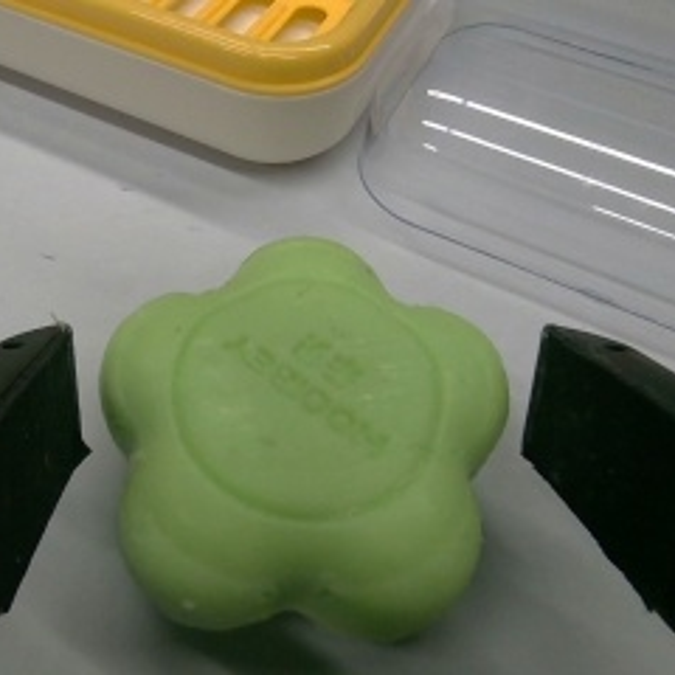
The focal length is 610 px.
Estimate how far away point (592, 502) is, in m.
0.082
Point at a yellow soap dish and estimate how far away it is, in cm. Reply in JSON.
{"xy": [192, 57], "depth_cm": 13.4}
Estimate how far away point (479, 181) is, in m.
0.157
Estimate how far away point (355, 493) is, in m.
0.081
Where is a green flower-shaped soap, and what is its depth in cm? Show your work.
Pixel: (302, 434)
Endpoints: (107, 423), (491, 447)
Apparent size = √((491 - 107)² + (447 - 423)²) = 385 px
Physical size ≈ 5.6 cm
Depth = focal length × physical size / apparent size = 610 × 5.6 / 385 = 8.9 cm
